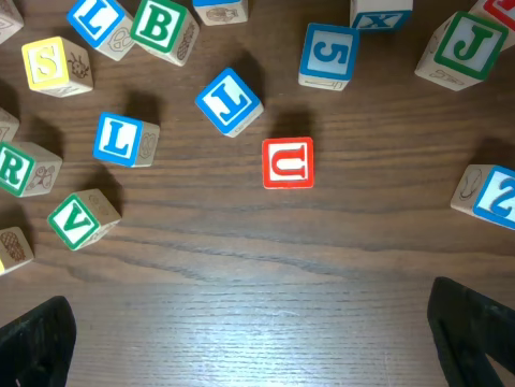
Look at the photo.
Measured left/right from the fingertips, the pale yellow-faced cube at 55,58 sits 12.2 cm to the left.
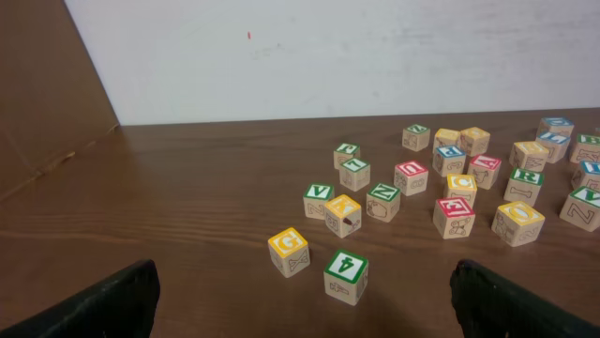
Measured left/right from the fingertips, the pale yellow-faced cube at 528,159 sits 29.0 cm to the right.
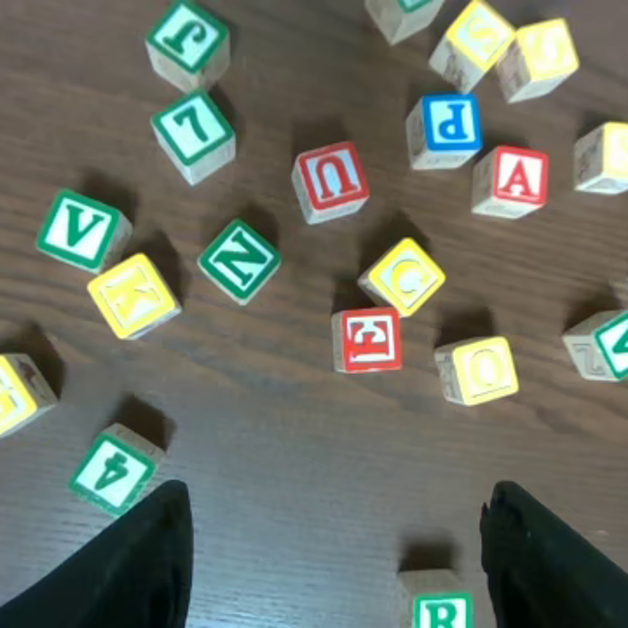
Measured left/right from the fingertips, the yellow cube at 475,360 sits 7.2 cm to the right.
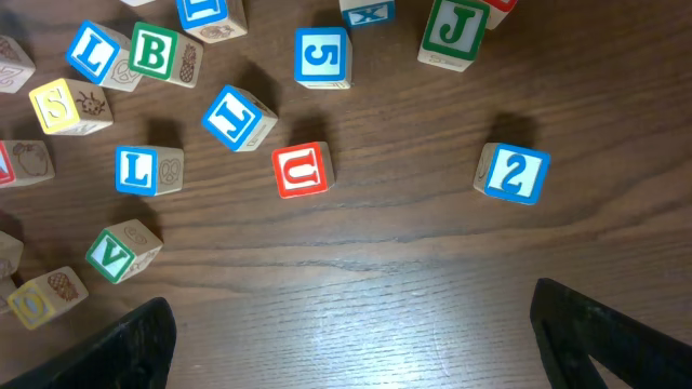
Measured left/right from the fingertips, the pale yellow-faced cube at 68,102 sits 18.0 cm to the left.
